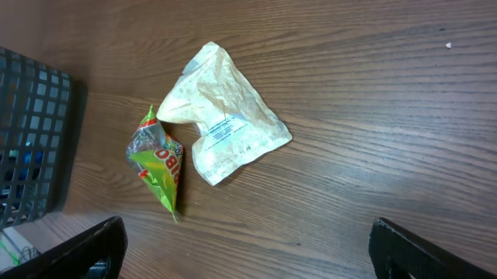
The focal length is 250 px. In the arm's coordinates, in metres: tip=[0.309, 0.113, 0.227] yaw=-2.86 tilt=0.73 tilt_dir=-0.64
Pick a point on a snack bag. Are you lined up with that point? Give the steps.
Snack bag: at (154, 150)
Spot straight below the gripper: (340, 190)
Offset right in the picture ~ -0.268 m
Offset up in the picture ~ 0.053 m
Picture right, in the arm's axes = (cos(yaw), sin(yaw)) = (cos(-2.86), sin(-2.86)) = (-0.961, -0.278)
Picture up, in the arm's axes = (-sin(yaw), cos(yaw)) = (0.278, -0.961)
Move = offset right * picture right + offset up * picture up = -0.268 * (-0.961, -0.278) + 0.053 * (0.278, -0.961) = (0.272, 0.024) m
Target = tip + move = (0.309, 0.113) + (0.272, 0.024) = (0.581, 0.137) m
Length of the move = sqrt(0.272**2 + 0.024**2) = 0.273 m
Lined up (within 0.02 m)? 0.273 >= 0.02, so no
